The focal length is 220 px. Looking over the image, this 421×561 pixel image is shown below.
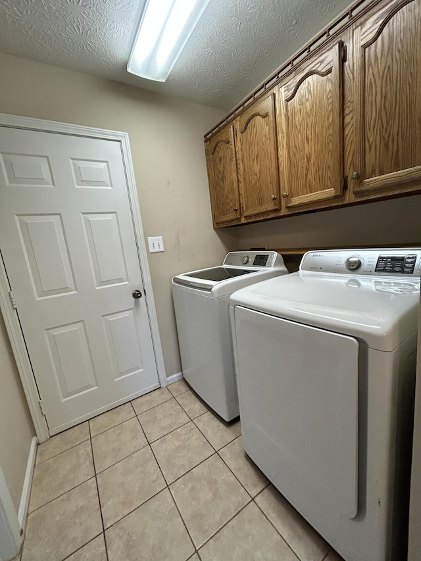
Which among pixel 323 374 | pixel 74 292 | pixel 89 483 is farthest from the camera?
pixel 74 292

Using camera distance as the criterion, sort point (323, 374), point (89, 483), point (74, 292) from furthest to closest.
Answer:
point (74, 292), point (89, 483), point (323, 374)

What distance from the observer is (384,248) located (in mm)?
1041

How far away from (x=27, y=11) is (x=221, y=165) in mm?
1292

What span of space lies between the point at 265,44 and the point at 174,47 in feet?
1.94

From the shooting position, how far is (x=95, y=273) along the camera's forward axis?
161 centimetres

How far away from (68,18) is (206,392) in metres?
2.29

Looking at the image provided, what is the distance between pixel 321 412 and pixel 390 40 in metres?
1.45

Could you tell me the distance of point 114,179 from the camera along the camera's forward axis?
1.62 meters

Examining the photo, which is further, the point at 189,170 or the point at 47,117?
the point at 189,170

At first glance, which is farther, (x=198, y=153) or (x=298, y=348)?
(x=198, y=153)

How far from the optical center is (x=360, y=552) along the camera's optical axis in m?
0.72

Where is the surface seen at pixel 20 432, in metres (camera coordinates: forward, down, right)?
(1.28, 0.88, -1.10)

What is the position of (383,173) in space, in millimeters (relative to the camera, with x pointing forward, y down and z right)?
(980, -477, 767)

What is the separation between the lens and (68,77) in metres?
1.44

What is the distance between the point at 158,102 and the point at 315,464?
2.42 meters

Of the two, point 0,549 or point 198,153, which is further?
point 198,153

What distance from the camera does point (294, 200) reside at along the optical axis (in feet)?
4.46

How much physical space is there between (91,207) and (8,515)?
1631mm

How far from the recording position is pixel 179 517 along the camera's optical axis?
40.0 inches

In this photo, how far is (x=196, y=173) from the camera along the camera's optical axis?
197cm

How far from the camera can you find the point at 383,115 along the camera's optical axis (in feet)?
3.09

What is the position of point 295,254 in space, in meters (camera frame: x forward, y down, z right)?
(1.82, -0.21, 0.70)
